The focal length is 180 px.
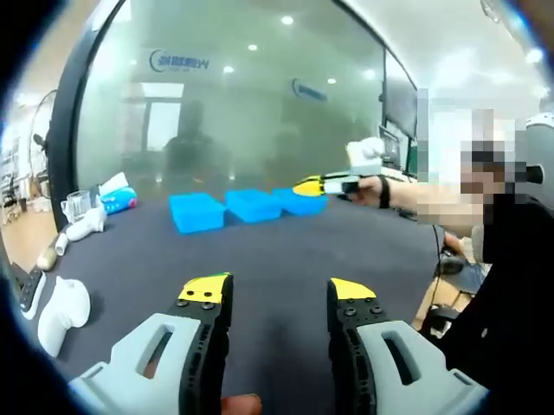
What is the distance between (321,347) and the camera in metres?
0.144

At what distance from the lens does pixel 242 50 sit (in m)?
0.562

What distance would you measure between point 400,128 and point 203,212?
0.975 metres

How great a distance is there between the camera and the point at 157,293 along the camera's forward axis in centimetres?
18.1

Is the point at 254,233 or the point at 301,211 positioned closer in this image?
the point at 254,233

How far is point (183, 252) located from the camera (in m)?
0.292

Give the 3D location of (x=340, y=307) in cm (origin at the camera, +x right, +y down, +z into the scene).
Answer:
(2.7, 5.1, 7.4)

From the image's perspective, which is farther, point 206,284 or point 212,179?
point 212,179

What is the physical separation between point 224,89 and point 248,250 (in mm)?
600

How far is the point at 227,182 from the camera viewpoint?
70.9cm

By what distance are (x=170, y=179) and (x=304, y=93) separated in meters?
0.718

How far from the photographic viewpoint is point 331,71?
0.849m

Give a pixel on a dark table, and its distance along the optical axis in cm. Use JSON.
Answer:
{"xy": [277, 251], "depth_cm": 34.7}

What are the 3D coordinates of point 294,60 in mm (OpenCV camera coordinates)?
(57, -685, 709)

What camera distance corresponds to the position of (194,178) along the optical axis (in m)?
0.625

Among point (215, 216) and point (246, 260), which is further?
point (215, 216)

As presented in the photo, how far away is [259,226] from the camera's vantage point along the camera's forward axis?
0.464 meters

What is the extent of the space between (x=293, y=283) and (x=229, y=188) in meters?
0.546
